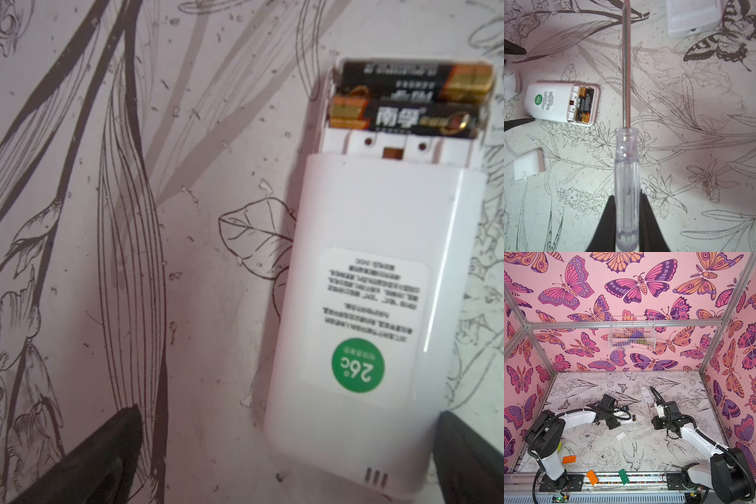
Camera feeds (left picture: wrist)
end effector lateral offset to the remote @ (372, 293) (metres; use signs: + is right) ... 0.028
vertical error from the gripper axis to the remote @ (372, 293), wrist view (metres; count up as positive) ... 0.039
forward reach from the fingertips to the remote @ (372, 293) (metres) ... 0.014
